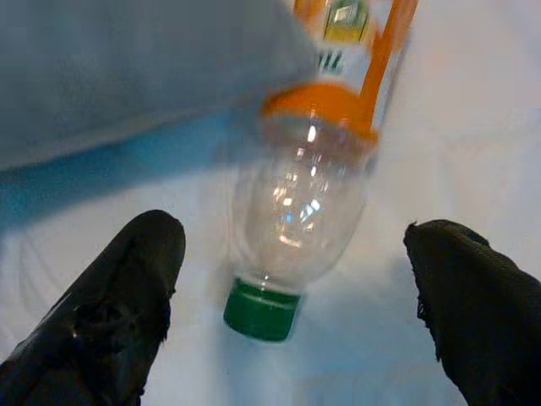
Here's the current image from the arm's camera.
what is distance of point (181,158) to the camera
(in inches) The camera is 8.0 in from point (181,158).
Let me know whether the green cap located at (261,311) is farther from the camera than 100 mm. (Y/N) Y.
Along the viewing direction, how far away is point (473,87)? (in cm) I'd estimate 20.8 cm.
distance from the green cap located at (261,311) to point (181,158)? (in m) Just about 0.100 m.
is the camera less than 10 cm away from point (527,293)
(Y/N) Y.
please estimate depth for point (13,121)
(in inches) About 5.1 in from the camera.
